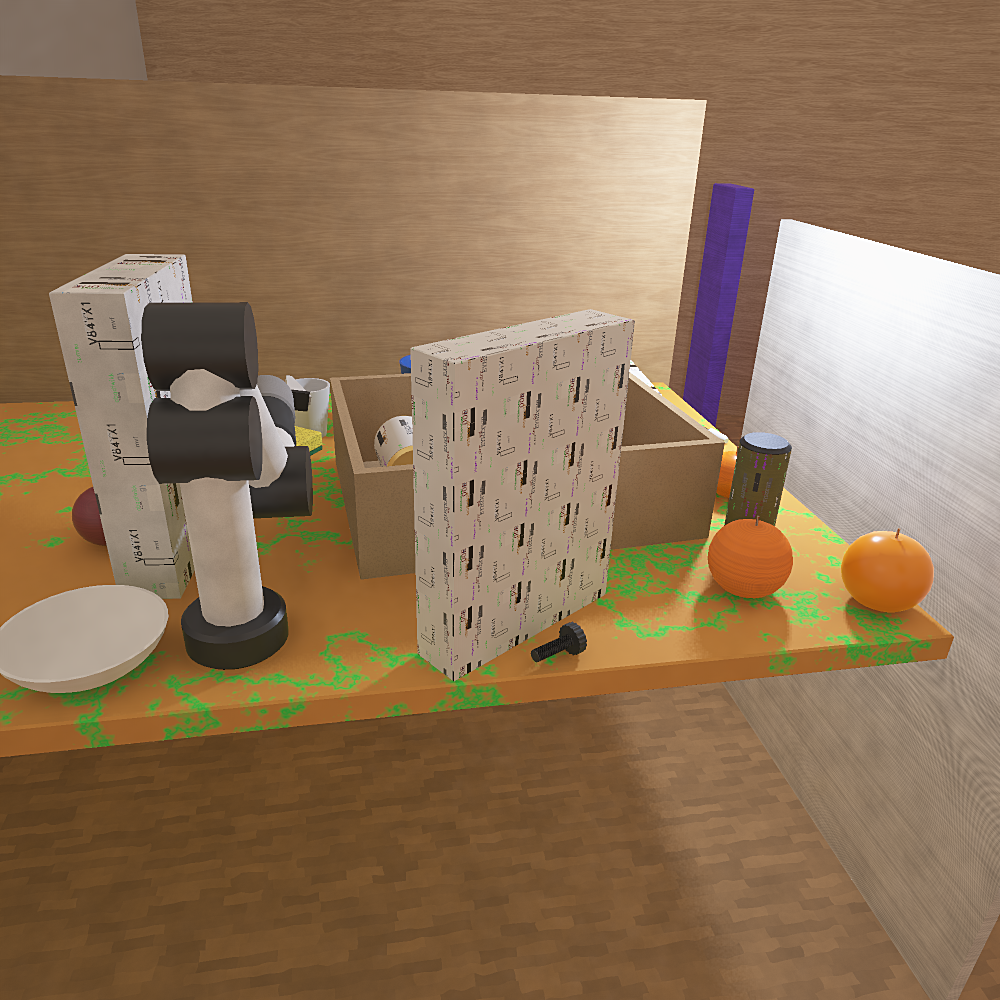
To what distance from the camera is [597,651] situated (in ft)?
2.33

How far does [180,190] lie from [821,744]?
133.4 centimetres

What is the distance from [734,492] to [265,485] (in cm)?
48.5

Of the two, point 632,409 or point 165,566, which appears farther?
point 632,409

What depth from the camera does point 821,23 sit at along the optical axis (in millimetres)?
2514

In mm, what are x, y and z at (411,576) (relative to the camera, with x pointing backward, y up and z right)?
(-812, -80, -92)

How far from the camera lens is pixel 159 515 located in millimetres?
721

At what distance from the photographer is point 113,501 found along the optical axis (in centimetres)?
71.1

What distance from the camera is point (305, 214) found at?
1180 mm

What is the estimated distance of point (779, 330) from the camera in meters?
1.36

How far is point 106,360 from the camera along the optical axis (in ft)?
2.14

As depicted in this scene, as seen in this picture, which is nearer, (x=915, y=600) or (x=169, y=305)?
(x=169, y=305)

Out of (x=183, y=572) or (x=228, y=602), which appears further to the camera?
(x=183, y=572)

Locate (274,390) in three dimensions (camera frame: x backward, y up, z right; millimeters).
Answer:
(-851, 120, -246)

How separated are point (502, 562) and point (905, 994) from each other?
0.95 meters

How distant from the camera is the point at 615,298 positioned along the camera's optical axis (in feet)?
4.36

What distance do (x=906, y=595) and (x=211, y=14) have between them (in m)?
3.49

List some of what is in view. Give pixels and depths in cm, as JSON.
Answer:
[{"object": "box", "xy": [120, 414], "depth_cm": 67.5}, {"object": "can", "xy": [758, 477], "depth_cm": 81.3}]
